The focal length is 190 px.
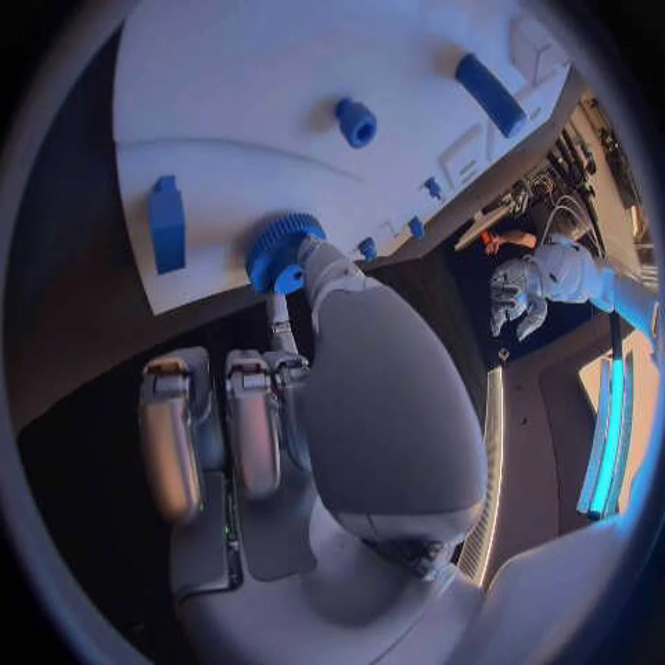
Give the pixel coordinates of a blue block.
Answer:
(166, 223)

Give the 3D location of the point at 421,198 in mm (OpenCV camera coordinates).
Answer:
(120, -137, 199)

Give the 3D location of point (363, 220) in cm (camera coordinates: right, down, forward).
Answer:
(3.7, -9.3, 18.0)

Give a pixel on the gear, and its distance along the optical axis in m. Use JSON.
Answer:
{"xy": [283, 250], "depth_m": 0.126}

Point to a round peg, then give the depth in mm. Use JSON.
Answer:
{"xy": [355, 123], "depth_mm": 49}

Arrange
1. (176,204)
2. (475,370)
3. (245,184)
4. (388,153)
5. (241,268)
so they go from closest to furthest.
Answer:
(176,204) < (245,184) < (388,153) < (241,268) < (475,370)

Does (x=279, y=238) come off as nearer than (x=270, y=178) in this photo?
No

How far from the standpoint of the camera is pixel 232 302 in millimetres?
190

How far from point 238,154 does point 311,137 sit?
0.03 meters

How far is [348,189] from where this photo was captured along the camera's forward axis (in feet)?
0.40

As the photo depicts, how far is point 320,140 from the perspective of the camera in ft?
0.21

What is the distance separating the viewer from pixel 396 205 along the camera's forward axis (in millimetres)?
186

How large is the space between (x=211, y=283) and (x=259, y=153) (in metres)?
0.09

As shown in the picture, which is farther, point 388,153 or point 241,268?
point 241,268

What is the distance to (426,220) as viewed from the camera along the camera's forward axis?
28.7 cm

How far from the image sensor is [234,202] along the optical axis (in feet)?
0.27

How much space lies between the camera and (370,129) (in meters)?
0.05

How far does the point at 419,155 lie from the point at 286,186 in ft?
0.37

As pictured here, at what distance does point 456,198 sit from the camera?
0.844 ft

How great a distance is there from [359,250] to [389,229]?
2.16 inches
